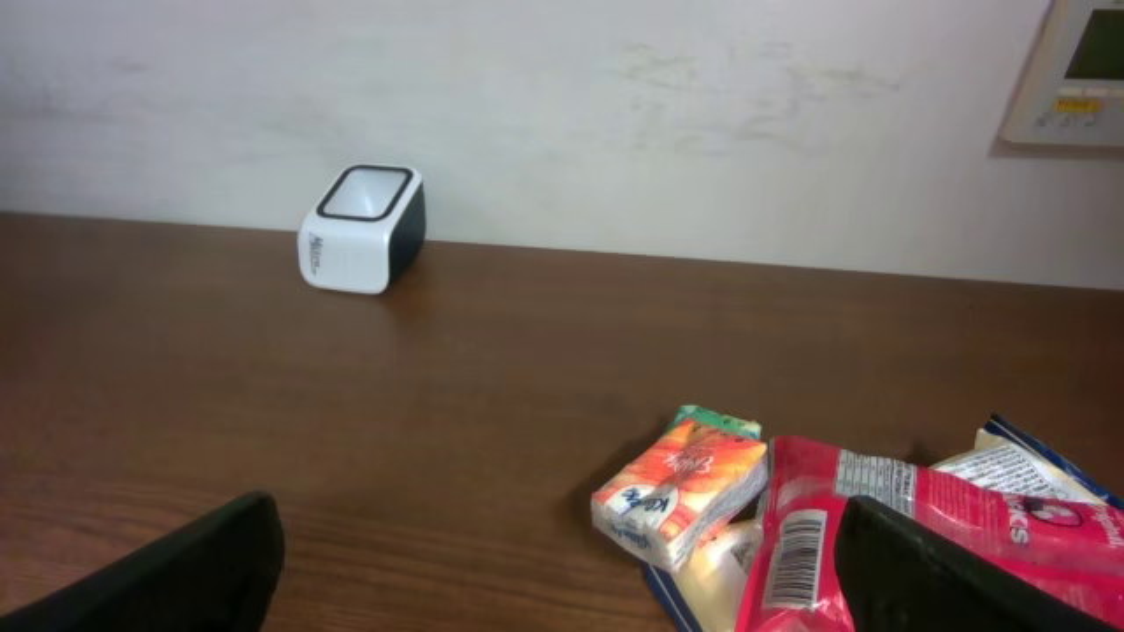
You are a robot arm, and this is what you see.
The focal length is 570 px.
Query: What's the minimum gripper opening that fits around the orange snack pack? Measure in inches.
Result: About 2.0 in.
Query: Say the depth of the orange snack pack. Measure in inches.
Result: About 10.1 in.
